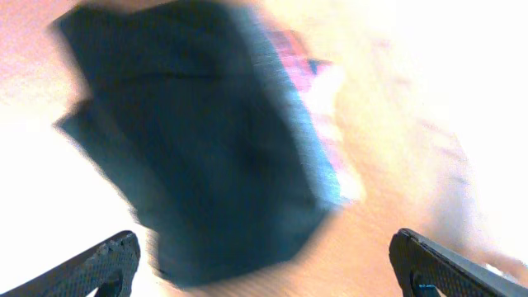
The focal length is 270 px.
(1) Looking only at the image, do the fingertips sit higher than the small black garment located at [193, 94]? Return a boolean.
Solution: False.
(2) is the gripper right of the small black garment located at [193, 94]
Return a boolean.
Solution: true
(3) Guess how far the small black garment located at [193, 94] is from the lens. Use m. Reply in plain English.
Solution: The distance from the camera to the small black garment located at [193, 94] comes out to 0.204 m.
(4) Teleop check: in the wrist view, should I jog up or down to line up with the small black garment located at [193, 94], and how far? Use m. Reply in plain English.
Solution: In the eye-in-hand camera, the up/down gap between the gripper's aim and the small black garment located at [193, 94] is 0.020 m up.
